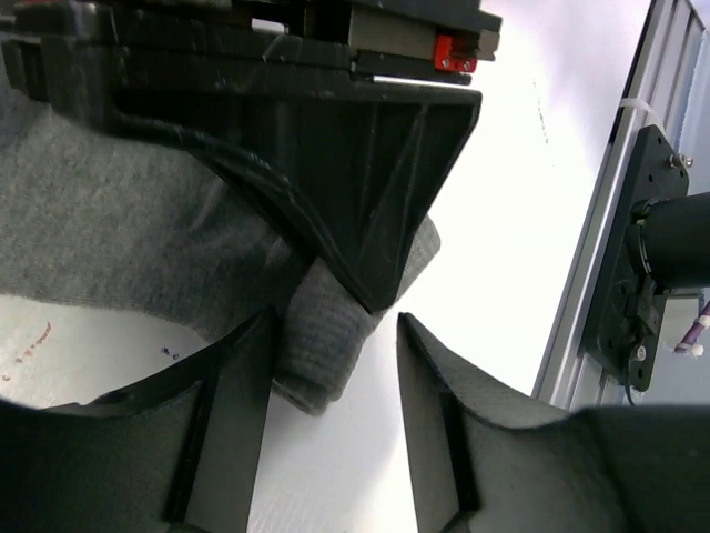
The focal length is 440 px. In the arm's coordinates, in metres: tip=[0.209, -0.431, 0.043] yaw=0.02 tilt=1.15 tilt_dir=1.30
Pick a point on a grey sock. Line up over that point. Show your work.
Grey sock: at (328, 327)
Spot straight below the gripper: (336, 320)
Error right in the image ≈ -0.005 m
Error up in the image ≈ -0.002 m
Image right, in the arm's axes = (cos(yaw), sin(yaw)) = (cos(0.02), sin(0.02)) = (1.000, 0.020)
Image up, in the arm's axes = (-sin(yaw), cos(yaw)) = (-0.020, 1.000)
Move = error right × image right + error up × image up = -0.005 × (1.000, 0.020) + (-0.002) × (-0.020, 1.000) = (-0.005, -0.002) m
Goal = tip + move = (0.209, -0.431) + (-0.005, -0.002) = (0.204, -0.433) m
Length of the move = √((-0.005)² + (-0.002)²) = 0.005 m
Lined up before the move (within 0.02 m)? 0.005 < 0.02, so yes
